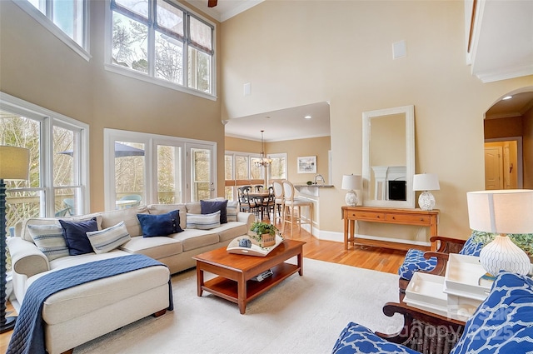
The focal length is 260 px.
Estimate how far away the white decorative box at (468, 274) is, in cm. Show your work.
Endpoints: (444, 282), (492, 282)
Actual span: about 29.3 cm
Span in pixels = 492 - 444 = 48 px
Distance from the camera = focal length * actual span / span in pixels = 260 * 29.3 / 48 = 158.7 cm
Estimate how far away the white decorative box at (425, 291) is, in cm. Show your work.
Endpoints: (406, 288), (447, 299)
Actual span: about 25.1 cm
Span in pixels = sqrt((447 - 406)^2 + (299 - 288)^2) = 42 px
Distance from the camera = focal length * actual span / span in pixels = 260 * 25.1 / 42 = 155.4 cm
